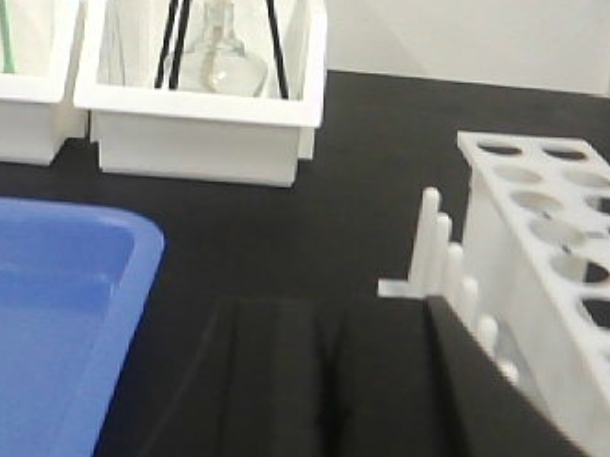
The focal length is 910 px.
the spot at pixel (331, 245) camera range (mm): 542
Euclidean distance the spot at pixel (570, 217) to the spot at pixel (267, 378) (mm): 311
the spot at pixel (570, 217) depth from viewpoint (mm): 385
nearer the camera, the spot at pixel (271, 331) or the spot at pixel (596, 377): spot at pixel (271, 331)
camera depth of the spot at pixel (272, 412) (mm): 92
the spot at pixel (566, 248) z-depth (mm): 361
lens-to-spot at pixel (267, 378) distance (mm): 97
